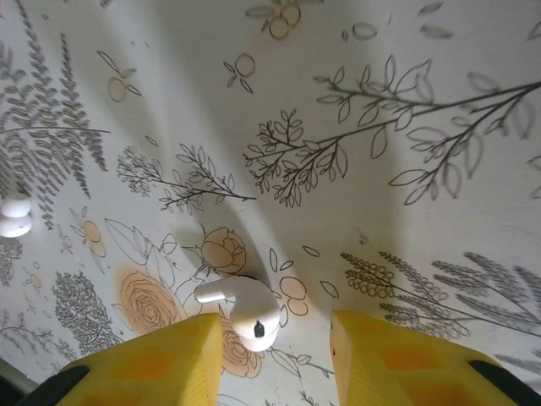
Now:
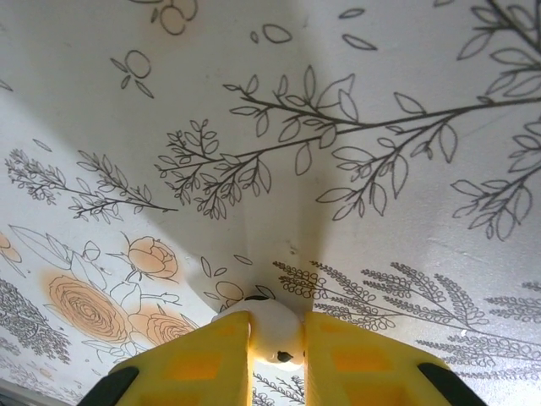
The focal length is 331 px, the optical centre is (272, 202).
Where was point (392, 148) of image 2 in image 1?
[466, 126]
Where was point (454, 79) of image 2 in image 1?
[527, 56]
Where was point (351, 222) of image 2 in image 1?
[423, 206]
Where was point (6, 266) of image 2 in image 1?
[91, 261]
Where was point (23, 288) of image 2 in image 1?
[98, 286]
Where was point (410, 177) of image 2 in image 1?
[484, 155]
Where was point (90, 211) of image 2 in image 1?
[177, 203]
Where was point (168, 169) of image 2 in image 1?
[254, 158]
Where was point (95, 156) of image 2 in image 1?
[193, 149]
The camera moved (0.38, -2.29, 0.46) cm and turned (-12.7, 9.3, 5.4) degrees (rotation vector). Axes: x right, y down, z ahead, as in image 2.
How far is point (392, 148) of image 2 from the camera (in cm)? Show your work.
In image 1: (466, 126)
Lens distortion: small
Corrected for the turn = (466, 126) rotated by (12.7, -9.3, -5.4) degrees = (401, 37)
Disparity in y = 37 - 148 = -111 px
Pixels from centre = 37 - 202 = -165 px
Depth = (focal length * move down - pixels from centre * move ahead) / disparity = (331 * (-2.29) - (-165) * 0.46) / (-111) = (-757.99 - (-75.9)) / (-111) = -682.09 / (-111) = 6.1 cm
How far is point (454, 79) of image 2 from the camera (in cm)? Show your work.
In image 1: (527, 56)
Lens distortion: small
Corrected for the turn = (527, 56) rotated by (12.7, -9.3, -5.4) degrees = (459, -43)
Disparity in y = -43 - 79 = -122 px
Pixels from centre = -43 - 202 = -245 px
Depth = (focal length * move down - pixels from centre * move ahead) / disparity = (331 * (-2.29) - (-245) * 0.46) / (-122) = (-757.99 - (-112.7)) / (-122) = -645.29 / (-122) = 5.3 cm
